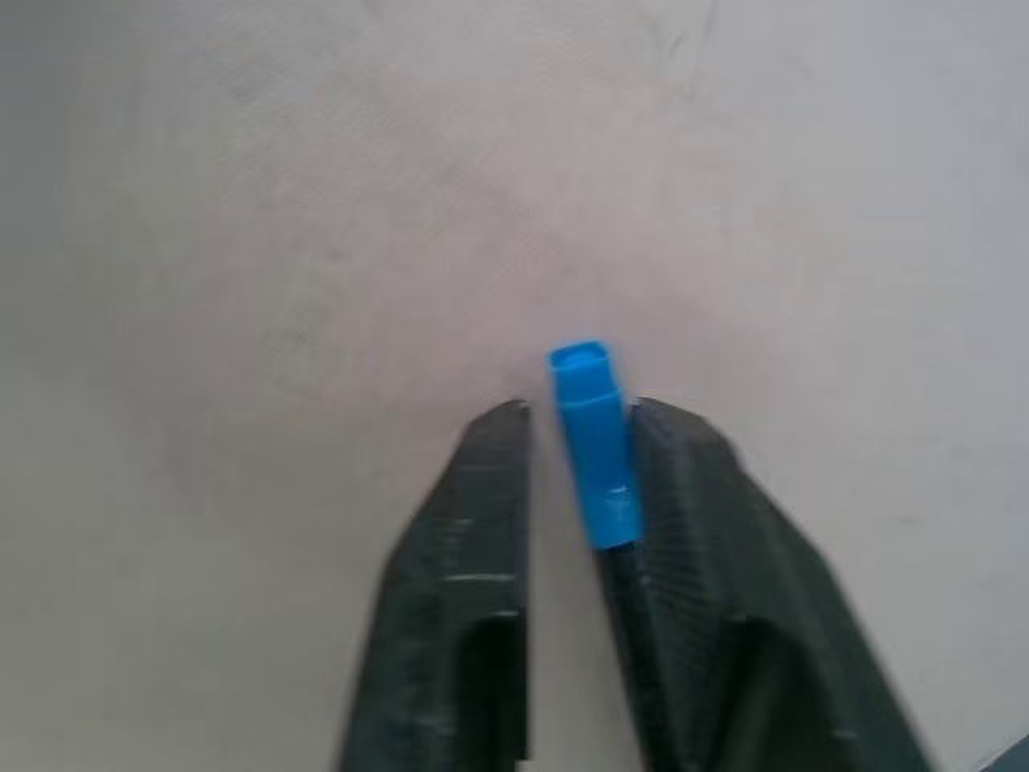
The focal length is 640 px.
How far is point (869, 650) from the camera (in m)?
0.062
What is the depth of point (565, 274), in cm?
9.9
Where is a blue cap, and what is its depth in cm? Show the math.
Location: (590, 409)
Opposite edges: (577, 345), (622, 544)
Apparent span = √((622 - 577)² + (544 - 345)²) = 204 px
Actual span ≈ 3.5 cm
Depth = focal length × actual span / apparent span = 640 × 3.5 / 204 = 11.0 cm
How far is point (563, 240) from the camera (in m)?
0.097
